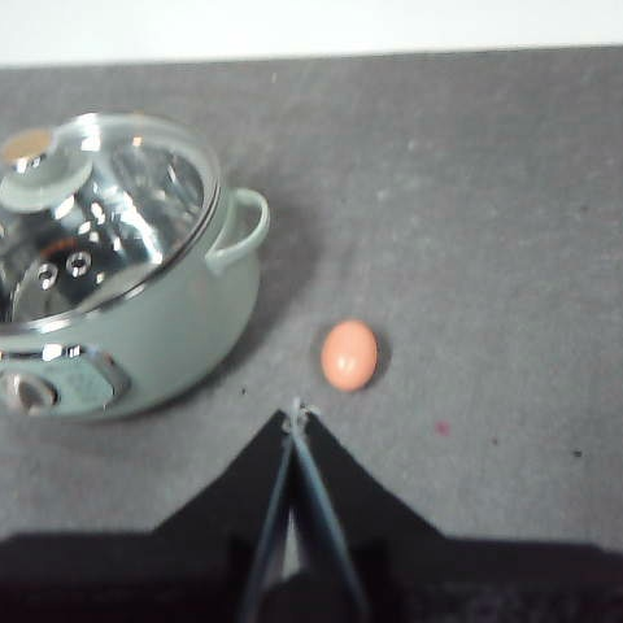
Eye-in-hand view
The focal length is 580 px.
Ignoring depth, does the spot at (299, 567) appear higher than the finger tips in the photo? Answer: No.
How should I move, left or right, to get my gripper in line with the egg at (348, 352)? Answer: Right.
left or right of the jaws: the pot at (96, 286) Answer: From what I can see, left.
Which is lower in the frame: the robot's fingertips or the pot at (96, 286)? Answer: In the frame, the robot's fingertips appear lower than the pot at (96, 286).
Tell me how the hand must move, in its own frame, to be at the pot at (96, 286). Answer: The gripper should go 7 in left, 4 in down and 15 in forward.
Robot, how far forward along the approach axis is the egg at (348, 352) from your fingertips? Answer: About 11 in along the axis.
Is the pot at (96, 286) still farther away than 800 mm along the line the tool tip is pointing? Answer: no
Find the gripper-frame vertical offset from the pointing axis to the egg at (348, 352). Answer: You'd move 5 in down.
